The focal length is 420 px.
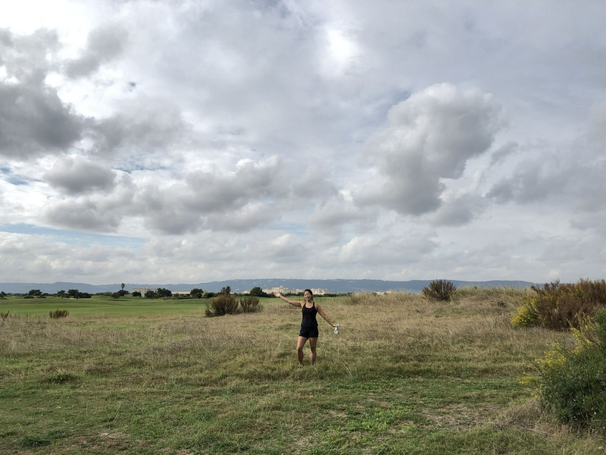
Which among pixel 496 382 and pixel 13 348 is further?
pixel 13 348

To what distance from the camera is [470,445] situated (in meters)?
5.38

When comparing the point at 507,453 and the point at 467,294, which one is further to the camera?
the point at 467,294

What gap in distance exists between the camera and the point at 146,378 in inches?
380

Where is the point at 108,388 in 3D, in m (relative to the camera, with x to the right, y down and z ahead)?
(-4.14, 3.43, 8.97)

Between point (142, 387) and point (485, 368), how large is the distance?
7941 mm

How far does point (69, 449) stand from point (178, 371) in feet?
15.0

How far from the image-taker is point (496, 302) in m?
23.4

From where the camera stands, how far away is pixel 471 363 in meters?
10.5

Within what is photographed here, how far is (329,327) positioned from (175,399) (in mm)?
10255

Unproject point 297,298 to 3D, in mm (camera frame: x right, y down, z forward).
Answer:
(-424, 5281, 31391)

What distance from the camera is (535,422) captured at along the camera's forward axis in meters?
6.02

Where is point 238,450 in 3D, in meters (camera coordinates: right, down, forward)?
(-0.83, 2.87, 5.43)

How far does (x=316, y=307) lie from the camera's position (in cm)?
1079

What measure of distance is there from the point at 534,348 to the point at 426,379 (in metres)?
4.59

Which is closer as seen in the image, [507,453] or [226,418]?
[507,453]

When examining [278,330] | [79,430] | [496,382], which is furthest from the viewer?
[278,330]

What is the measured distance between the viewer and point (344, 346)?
493 inches

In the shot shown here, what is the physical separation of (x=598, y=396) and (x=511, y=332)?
31.3 ft

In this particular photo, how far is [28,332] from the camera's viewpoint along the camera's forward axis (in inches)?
660

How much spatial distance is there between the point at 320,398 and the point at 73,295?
186ft

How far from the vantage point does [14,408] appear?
25.0 ft

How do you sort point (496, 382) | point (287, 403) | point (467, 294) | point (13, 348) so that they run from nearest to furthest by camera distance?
point (287, 403), point (496, 382), point (13, 348), point (467, 294)
